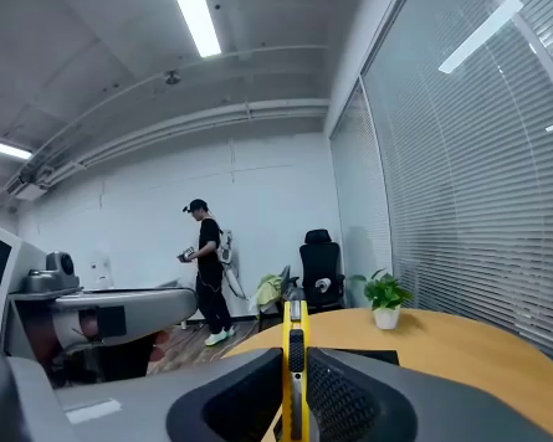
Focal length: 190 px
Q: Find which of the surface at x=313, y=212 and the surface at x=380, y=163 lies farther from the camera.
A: the surface at x=313, y=212
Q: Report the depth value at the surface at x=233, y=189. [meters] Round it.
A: 2.6 m
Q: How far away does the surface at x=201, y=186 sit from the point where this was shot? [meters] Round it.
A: 2.6 m
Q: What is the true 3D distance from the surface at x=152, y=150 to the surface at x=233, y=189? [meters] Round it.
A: 1.6 m
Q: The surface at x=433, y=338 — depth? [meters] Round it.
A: 0.4 m
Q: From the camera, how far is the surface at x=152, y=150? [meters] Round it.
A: 2.7 m
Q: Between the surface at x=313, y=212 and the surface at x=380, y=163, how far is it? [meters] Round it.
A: 1.4 m
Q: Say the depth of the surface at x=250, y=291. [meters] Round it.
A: 2.5 m
